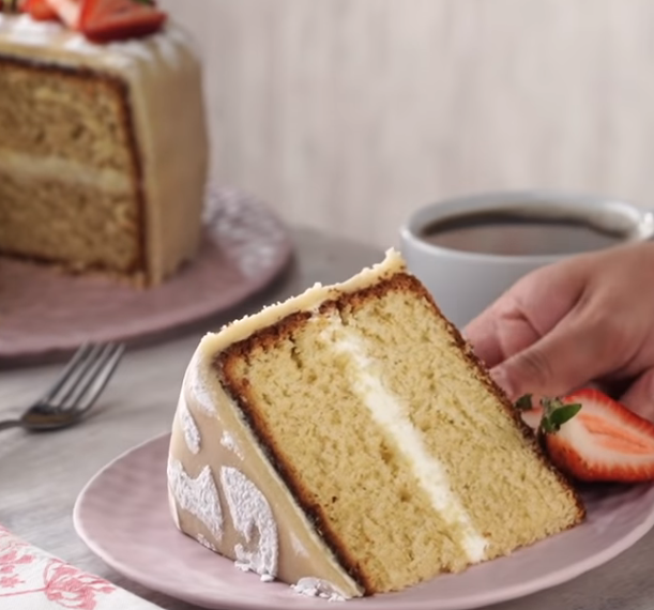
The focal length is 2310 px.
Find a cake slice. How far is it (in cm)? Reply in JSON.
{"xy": [354, 443], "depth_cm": 69.8}
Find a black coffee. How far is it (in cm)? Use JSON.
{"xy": [518, 234], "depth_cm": 91.1}
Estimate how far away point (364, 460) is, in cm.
69.7
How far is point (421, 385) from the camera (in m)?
0.717
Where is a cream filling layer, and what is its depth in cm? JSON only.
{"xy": [405, 436], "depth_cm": 70.7}
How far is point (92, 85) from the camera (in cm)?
106.1
